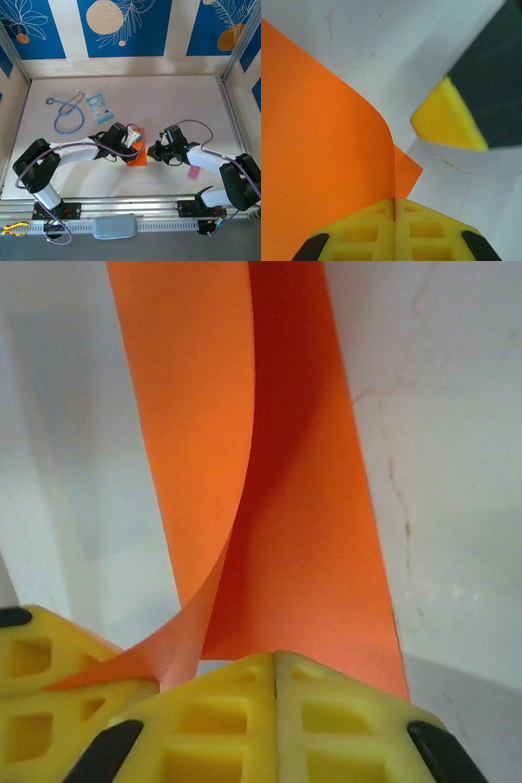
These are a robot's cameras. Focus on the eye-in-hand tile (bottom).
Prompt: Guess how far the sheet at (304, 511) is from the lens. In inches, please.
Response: About 5.1 inches

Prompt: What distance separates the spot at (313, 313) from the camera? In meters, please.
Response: About 0.108 meters

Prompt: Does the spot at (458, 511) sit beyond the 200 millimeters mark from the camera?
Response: No

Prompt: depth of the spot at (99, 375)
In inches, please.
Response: About 8.3 inches

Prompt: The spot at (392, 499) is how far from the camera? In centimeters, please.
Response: About 10.8 centimeters

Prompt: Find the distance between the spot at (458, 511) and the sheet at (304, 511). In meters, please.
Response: About 0.047 meters

